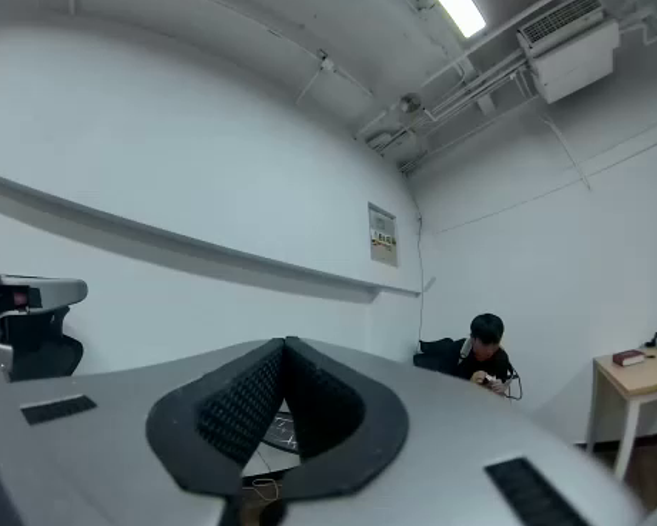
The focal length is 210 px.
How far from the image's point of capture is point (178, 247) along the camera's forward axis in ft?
3.28

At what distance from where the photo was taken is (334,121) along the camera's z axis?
1.96 m

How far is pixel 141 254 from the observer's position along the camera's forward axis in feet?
2.81

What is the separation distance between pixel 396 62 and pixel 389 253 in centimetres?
186.3

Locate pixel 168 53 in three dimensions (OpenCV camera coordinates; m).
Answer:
(-1.134, -1.574, 0.869)

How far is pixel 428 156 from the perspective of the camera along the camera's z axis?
2398 mm

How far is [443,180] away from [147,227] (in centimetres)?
289.1

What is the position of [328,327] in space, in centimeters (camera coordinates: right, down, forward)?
(0.7, 48.4, 163.1)

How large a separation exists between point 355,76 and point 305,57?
0.50 meters

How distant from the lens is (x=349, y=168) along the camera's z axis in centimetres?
193.0

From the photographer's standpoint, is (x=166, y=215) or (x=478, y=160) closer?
(x=166, y=215)

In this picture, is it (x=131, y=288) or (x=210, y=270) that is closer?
(x=131, y=288)

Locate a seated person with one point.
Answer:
(482, 347)

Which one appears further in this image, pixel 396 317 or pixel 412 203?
pixel 412 203

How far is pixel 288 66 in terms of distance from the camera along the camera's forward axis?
1388 mm

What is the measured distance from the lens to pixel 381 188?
7.316ft

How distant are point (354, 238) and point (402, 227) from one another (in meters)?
0.86

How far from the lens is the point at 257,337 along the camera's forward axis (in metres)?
1.25
